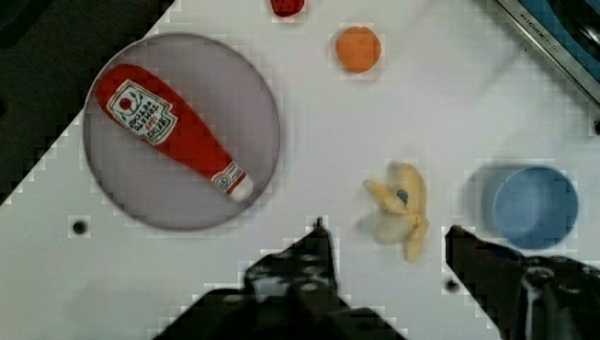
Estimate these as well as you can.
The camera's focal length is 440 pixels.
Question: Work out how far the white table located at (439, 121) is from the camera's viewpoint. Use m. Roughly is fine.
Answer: It's 0.58 m away.

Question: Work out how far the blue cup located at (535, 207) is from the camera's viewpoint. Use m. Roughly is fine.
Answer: It's 0.59 m away.

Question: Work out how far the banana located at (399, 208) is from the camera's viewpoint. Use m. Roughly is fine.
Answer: It's 0.57 m away.

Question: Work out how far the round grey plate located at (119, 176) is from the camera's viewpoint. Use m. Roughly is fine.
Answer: It's 0.58 m away.

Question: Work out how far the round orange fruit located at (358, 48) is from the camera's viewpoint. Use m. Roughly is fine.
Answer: It's 0.58 m away.

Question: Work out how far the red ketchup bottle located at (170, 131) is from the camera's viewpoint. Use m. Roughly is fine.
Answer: It's 0.53 m away.

